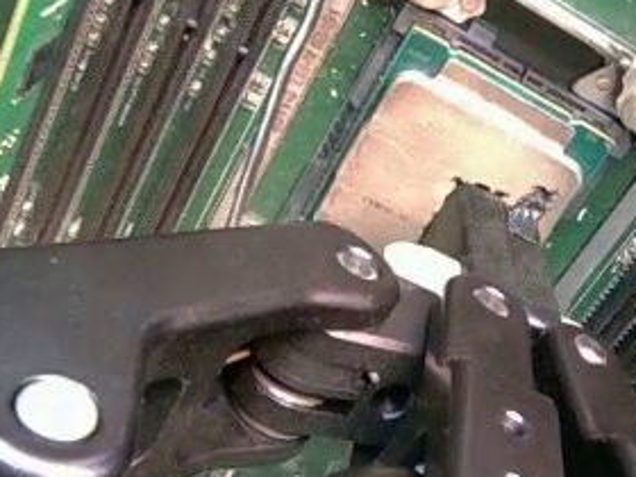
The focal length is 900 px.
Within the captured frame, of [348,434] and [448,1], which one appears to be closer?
[348,434]

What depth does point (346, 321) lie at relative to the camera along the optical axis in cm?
10.5

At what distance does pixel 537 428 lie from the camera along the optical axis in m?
0.090

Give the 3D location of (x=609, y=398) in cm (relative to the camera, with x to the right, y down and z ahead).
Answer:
(3.8, 2.1, 11.2)

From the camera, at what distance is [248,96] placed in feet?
0.576

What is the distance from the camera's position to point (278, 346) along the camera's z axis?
0.105 meters

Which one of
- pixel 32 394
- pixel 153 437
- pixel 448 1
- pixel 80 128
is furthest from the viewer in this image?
pixel 80 128

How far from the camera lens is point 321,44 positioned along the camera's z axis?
17.0 cm

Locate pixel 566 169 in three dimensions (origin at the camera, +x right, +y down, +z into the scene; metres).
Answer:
(0.048, -0.013, 0.169)

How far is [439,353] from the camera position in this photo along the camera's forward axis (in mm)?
102

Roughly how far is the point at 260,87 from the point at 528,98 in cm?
5.1

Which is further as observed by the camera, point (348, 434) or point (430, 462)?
point (348, 434)

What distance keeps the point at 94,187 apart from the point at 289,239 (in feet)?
0.284

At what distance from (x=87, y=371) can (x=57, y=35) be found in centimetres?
10.6

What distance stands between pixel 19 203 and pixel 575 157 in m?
0.110

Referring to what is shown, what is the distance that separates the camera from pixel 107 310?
8.3 centimetres

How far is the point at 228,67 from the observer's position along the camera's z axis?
6.79 inches

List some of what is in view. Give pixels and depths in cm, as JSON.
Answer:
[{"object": "cpu", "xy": [423, 155], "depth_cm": 17.1}]
